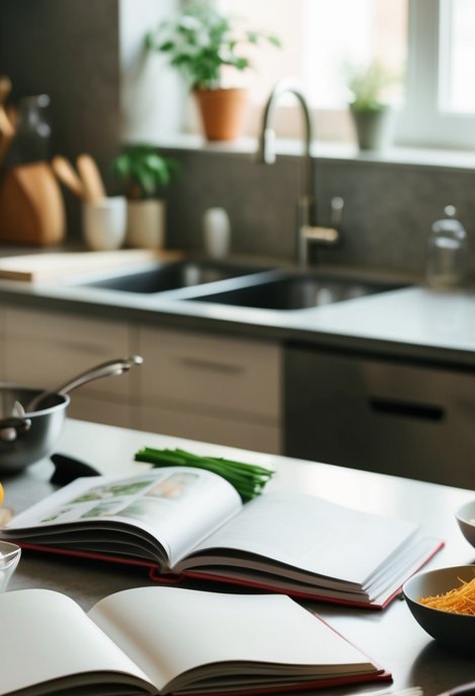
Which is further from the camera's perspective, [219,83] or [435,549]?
[219,83]

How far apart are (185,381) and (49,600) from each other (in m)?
1.73

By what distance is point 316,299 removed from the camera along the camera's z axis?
3.78 m

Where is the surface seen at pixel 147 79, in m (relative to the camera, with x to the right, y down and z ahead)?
(-0.25, -0.74, 4.20)

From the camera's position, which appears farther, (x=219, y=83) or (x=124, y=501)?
(x=219, y=83)

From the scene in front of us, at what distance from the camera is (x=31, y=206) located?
13.4 ft

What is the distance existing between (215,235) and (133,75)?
537 mm

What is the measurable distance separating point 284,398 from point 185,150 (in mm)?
1122

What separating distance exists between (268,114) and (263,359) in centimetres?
65

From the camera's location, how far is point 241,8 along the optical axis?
4.24 meters

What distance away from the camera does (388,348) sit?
3.02 meters

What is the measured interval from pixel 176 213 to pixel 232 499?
7.38ft

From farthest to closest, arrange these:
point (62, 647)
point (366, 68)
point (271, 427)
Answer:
point (366, 68), point (271, 427), point (62, 647)

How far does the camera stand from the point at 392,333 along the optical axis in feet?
10.0

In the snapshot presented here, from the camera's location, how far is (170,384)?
336cm

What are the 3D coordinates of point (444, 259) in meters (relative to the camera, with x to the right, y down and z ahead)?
(0.48, -0.20, 3.53)

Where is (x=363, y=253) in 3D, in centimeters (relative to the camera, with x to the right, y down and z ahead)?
(32, -24, 385)

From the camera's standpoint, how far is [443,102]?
3.88 metres

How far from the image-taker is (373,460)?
314 centimetres

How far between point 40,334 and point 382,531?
180 cm

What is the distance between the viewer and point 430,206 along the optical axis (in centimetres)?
372

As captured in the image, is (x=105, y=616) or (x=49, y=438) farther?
(x=49, y=438)

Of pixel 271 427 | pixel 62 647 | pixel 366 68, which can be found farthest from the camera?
pixel 366 68
